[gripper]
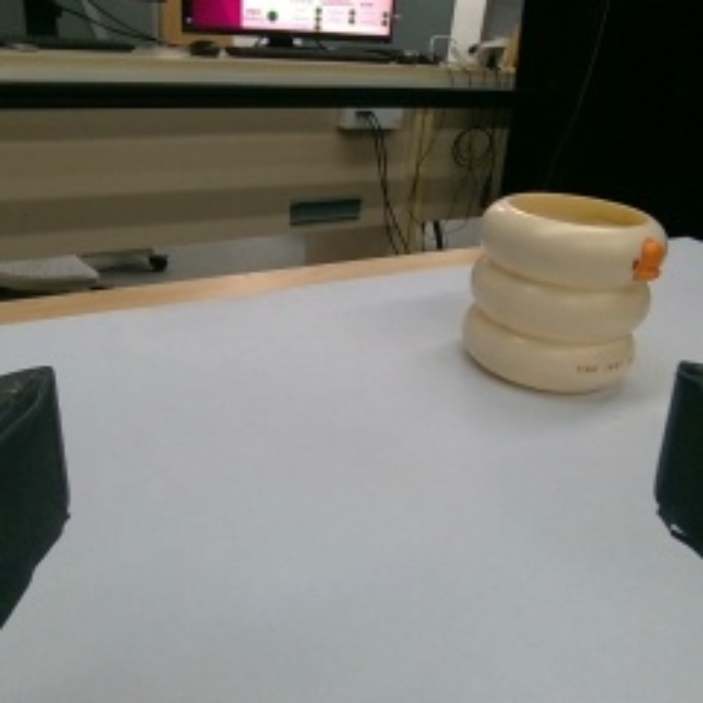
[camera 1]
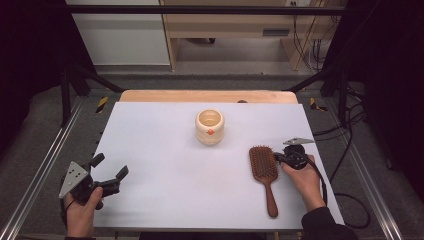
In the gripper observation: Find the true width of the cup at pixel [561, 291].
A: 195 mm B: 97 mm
B: 97 mm
